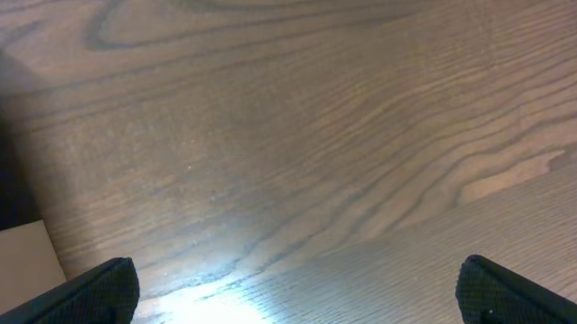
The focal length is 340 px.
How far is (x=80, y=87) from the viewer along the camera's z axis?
30.4cm

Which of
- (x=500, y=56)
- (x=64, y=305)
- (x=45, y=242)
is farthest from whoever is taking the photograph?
(x=500, y=56)

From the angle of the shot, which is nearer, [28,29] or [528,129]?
[28,29]

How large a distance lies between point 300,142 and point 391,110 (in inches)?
3.64

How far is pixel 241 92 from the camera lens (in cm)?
31.2

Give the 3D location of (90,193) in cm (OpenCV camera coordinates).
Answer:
(-17.9, 2.9, 30.8)

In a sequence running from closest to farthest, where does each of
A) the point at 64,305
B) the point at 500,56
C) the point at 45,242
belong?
the point at 64,305, the point at 45,242, the point at 500,56

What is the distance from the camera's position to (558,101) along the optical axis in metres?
0.330

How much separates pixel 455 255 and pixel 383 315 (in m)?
0.093

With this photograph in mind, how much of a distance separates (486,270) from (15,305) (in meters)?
0.285

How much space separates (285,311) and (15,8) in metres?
0.367

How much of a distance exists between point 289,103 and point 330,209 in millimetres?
107

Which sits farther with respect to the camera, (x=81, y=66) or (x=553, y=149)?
(x=553, y=149)

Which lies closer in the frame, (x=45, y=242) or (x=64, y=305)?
(x=64, y=305)

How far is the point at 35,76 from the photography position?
30.2 cm

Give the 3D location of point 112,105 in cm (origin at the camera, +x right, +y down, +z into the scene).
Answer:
(-15.9, -5.1, 30.6)

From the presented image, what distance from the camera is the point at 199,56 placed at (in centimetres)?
30.9

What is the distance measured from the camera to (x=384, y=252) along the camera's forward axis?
0.325 meters

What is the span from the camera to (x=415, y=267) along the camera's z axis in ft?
1.074

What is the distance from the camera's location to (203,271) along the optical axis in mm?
315

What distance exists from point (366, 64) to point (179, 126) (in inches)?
7.24

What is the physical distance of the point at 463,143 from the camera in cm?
32.6

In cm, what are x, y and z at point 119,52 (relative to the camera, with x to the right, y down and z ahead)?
(-15.3, -9.9, 30.5)
